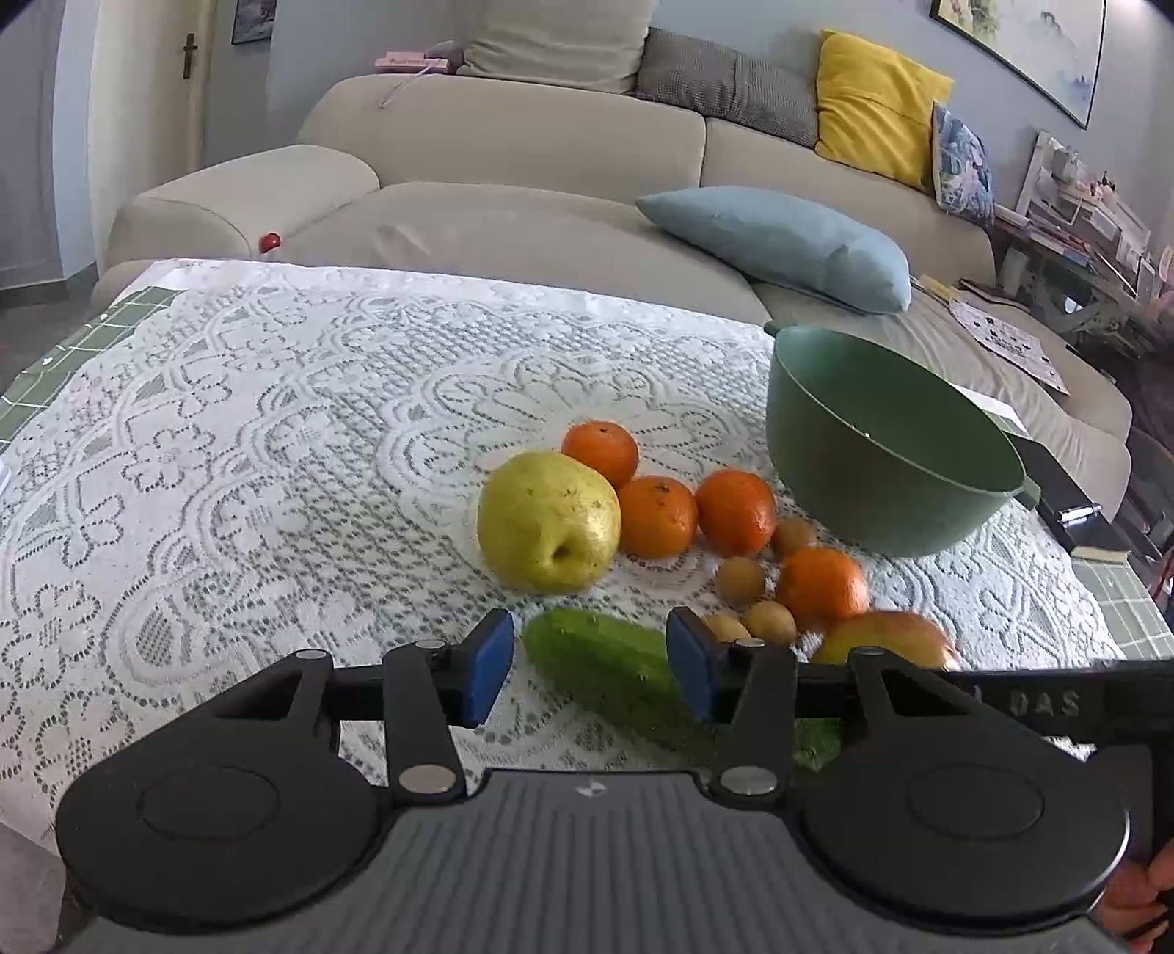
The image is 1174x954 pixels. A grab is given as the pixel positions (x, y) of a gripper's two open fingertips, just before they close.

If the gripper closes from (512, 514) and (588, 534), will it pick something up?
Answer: No

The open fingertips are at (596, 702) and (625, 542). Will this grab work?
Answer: No

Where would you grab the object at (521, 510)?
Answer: [[462, 506], [635, 564]]

